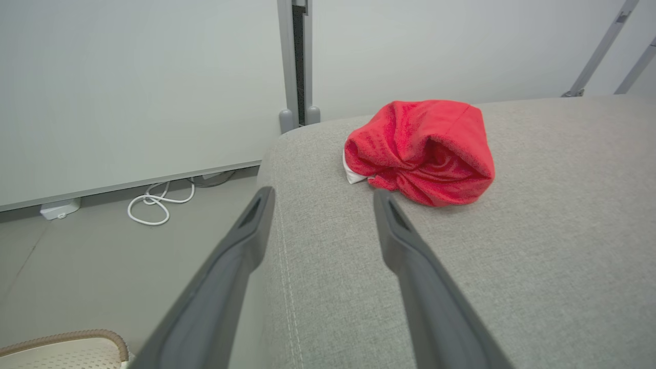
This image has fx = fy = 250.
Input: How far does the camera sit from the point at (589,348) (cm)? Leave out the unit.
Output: 17.8
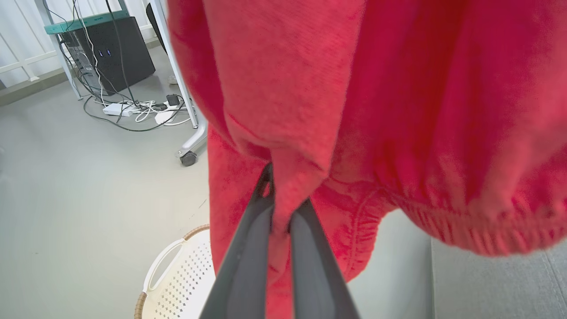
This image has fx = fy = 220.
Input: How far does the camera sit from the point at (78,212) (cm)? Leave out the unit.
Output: 72.7
